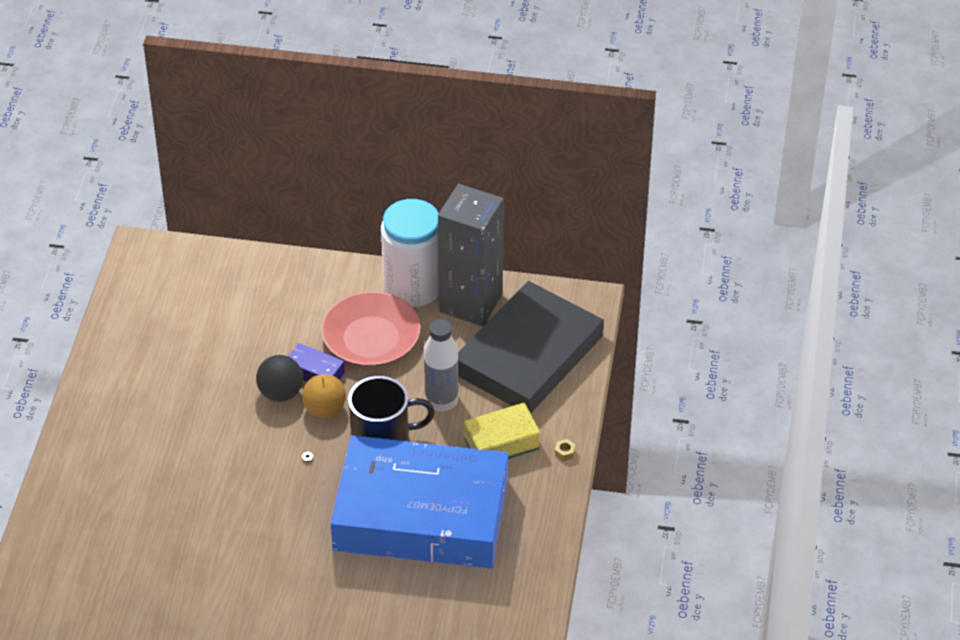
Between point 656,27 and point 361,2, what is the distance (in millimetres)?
640

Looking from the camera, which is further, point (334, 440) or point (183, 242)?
point (183, 242)

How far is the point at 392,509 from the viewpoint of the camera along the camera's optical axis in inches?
127.69

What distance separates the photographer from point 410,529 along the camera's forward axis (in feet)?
10.567

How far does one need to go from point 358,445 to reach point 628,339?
86.7 centimetres

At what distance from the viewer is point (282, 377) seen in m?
3.401

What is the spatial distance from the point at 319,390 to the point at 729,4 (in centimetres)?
218.3

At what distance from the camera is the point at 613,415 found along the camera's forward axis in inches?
165.96

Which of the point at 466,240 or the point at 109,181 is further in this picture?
the point at 109,181

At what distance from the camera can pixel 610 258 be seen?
3.933 m

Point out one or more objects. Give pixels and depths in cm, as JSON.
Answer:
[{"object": "bottle", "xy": [441, 367], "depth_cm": 336.8}, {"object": "box", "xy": [529, 346], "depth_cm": 347.2}]

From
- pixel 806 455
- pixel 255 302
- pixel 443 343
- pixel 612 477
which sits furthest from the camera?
pixel 612 477

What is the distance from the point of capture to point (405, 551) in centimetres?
324.8

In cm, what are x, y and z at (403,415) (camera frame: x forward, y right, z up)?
(333.1, -10.4, -13.0)

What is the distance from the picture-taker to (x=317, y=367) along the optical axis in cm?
345.6

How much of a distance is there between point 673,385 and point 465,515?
1365 mm

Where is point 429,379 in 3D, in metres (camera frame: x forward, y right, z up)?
(3.396, -0.070, -0.083)

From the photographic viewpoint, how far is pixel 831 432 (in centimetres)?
446.5
